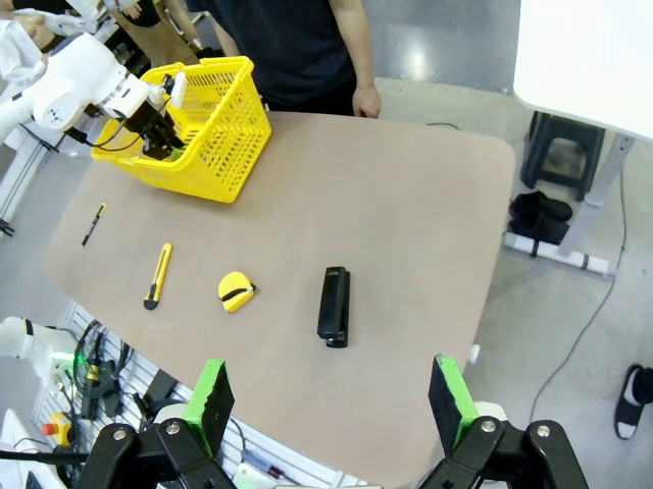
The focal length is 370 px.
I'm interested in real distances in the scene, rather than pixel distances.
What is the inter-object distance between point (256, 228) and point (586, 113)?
68.5 cm

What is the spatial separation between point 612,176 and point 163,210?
112.7 cm

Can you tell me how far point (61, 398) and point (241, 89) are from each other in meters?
0.987

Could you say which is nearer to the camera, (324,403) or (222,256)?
(324,403)

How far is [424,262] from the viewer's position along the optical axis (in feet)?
1.804

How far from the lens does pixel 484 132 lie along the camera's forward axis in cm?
165.5

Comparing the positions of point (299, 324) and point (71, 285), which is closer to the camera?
point (299, 324)

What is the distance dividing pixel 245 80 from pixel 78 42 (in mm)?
309

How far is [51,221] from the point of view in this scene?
261.1cm

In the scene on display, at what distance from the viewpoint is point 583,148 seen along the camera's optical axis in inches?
55.30

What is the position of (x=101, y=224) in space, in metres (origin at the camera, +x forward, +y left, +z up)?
(0.867, 0.604, 0.079)

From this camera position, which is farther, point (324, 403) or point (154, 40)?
point (154, 40)

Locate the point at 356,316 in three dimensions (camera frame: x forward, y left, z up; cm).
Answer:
(55.1, -4.5, -9.4)

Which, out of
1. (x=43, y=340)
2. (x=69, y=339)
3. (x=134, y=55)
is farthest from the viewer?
(x=134, y=55)

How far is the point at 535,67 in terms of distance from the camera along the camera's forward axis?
63.8 centimetres

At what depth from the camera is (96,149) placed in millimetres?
677

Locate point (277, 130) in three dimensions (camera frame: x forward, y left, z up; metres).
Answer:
(0.762, 0.106, 0.264)

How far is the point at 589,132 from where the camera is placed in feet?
3.496

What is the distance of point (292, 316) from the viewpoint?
586 millimetres

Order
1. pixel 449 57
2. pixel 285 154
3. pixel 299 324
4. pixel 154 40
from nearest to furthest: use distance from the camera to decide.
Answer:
pixel 299 324
pixel 285 154
pixel 154 40
pixel 449 57

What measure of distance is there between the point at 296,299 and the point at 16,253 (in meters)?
3.646

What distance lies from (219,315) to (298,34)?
2.188 ft

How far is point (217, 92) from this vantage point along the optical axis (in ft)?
2.336
